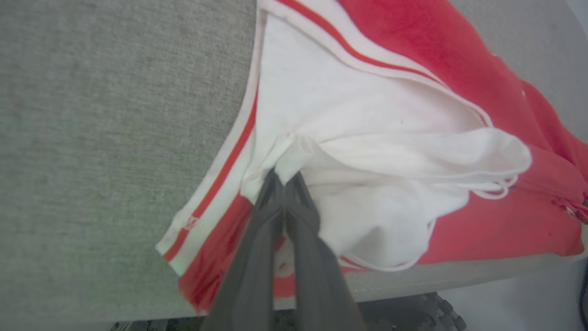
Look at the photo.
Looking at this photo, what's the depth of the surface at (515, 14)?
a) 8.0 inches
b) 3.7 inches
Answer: a)
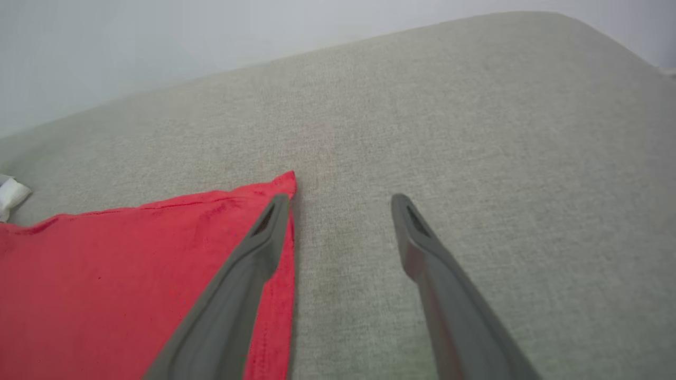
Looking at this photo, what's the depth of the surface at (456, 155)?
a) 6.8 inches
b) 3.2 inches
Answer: a)
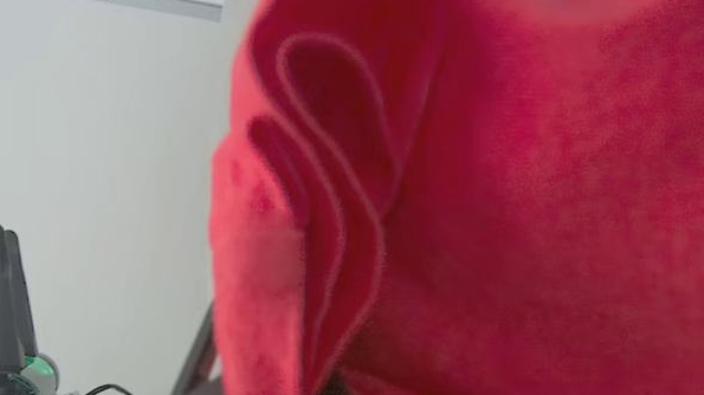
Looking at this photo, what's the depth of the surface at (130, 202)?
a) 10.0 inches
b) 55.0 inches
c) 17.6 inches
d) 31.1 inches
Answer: d)
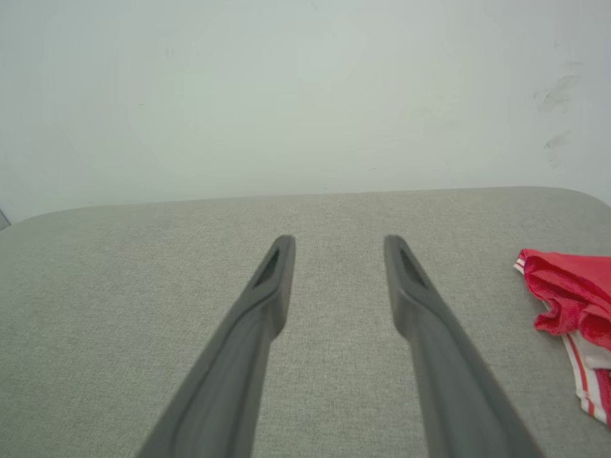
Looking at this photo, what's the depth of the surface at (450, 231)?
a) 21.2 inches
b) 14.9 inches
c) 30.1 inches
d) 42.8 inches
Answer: b)
